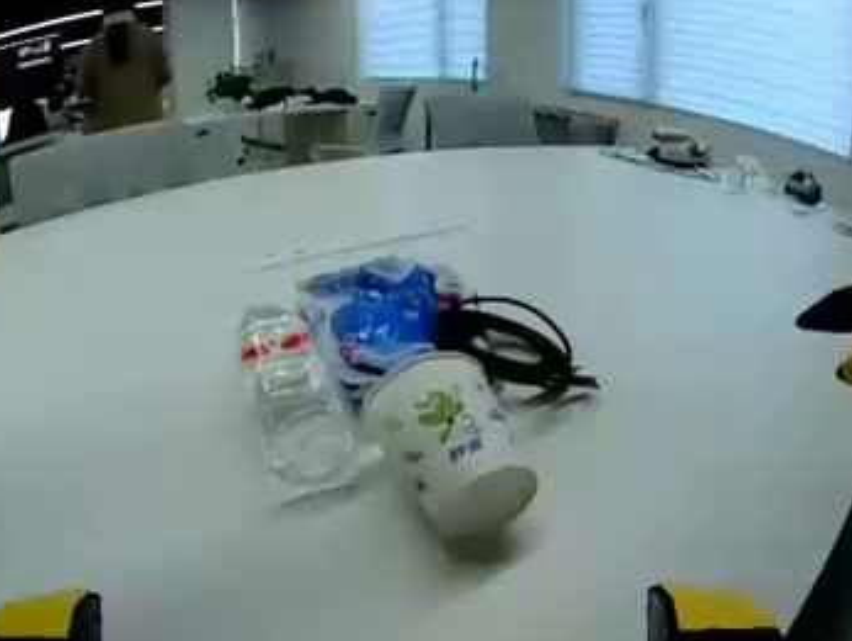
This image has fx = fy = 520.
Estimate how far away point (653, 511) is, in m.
0.256
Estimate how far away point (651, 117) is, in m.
2.197
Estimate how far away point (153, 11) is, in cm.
473.3
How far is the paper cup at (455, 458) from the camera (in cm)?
26.4
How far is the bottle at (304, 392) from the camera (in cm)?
32.2
